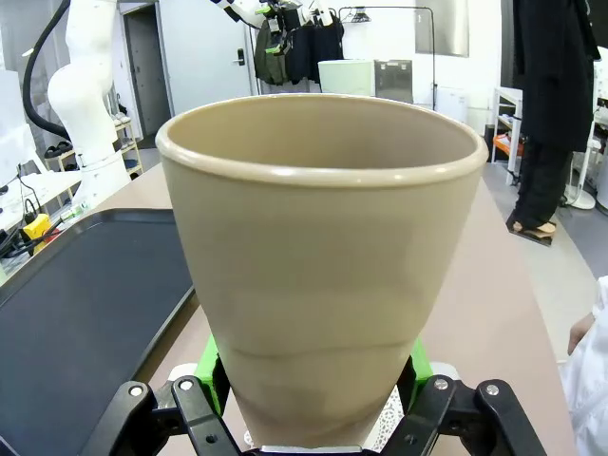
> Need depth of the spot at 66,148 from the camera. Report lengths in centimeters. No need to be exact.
Estimated at 225 centimeters.
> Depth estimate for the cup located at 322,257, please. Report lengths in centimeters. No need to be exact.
Its depth is about 6 centimeters.
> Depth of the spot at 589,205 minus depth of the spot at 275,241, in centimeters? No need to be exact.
by 193 centimeters
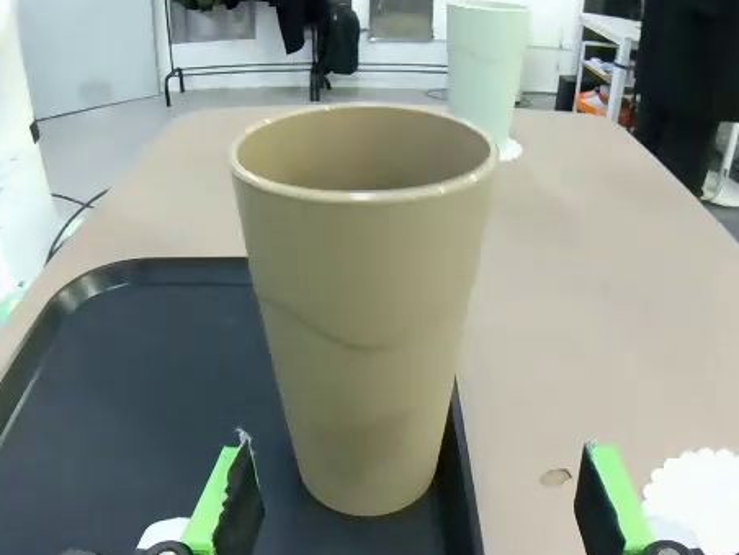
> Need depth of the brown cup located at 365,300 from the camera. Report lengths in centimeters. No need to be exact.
Estimated at 17 centimeters.
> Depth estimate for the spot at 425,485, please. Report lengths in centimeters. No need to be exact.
Its depth is about 26 centimeters.
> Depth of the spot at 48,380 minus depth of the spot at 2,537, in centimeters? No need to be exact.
by 9 centimeters
